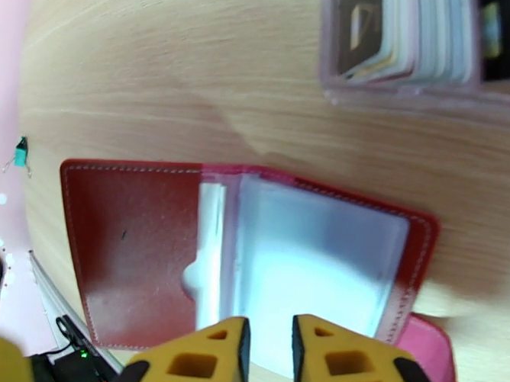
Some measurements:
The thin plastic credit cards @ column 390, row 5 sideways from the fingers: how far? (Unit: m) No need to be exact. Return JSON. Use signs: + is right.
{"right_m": 0.02}
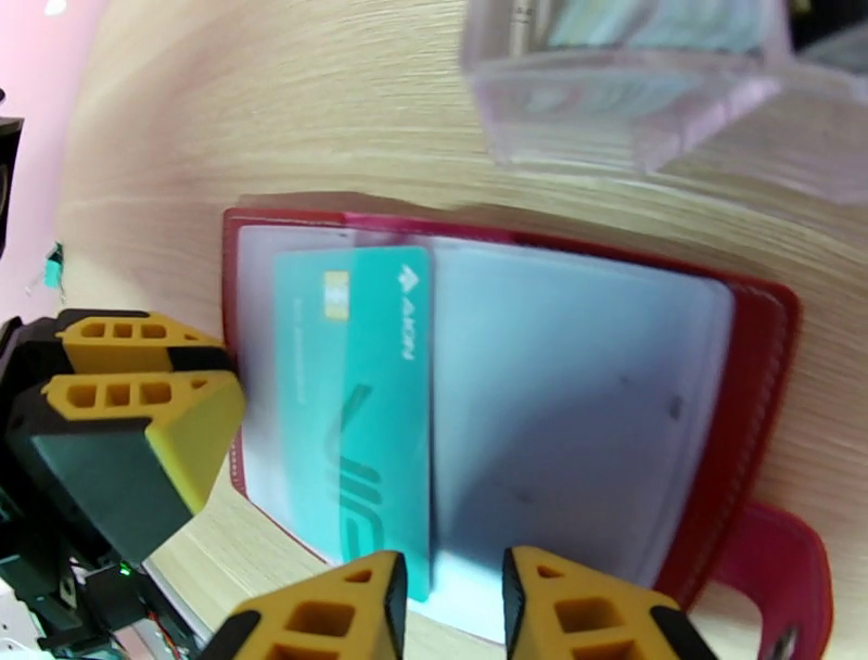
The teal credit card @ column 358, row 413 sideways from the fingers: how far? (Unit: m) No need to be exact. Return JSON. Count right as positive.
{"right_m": -0.02}
